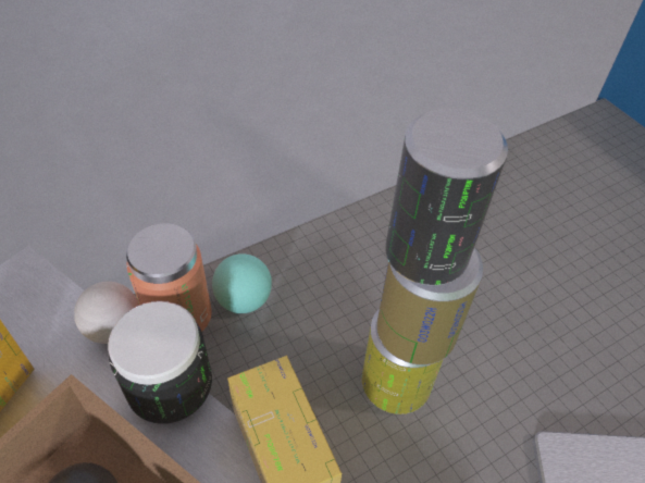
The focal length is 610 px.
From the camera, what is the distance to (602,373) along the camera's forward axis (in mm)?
673

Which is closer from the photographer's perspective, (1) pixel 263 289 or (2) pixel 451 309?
(2) pixel 451 309

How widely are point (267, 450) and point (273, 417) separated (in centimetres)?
3.0

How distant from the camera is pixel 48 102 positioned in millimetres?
1887

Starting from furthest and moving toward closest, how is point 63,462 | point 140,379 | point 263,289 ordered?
point 263,289 → point 63,462 → point 140,379

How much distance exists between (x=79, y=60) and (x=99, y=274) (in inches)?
35.97

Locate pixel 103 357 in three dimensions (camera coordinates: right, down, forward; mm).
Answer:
(-236, 125, 662)

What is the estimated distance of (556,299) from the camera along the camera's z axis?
2.403 feet

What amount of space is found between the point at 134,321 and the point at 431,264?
0.967 ft

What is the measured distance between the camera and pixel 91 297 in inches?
24.88

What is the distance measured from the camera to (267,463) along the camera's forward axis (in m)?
0.521

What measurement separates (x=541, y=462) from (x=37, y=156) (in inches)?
62.88

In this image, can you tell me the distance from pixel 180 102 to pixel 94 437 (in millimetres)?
1463

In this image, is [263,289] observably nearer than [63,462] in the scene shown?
No

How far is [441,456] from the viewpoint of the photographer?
23.98 inches

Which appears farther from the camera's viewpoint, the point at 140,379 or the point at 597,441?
the point at 597,441

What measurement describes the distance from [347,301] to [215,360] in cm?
16.5

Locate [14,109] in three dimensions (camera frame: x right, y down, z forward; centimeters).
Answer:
(-93.9, -40.3, 186.3)

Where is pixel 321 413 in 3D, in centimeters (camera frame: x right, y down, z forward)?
(-0.1, 17.7, 63.3)

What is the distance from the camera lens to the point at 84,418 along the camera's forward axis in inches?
23.89

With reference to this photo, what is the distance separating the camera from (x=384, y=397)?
2.004 feet

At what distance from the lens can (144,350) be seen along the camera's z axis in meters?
0.559

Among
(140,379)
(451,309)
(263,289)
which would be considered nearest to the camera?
(451,309)
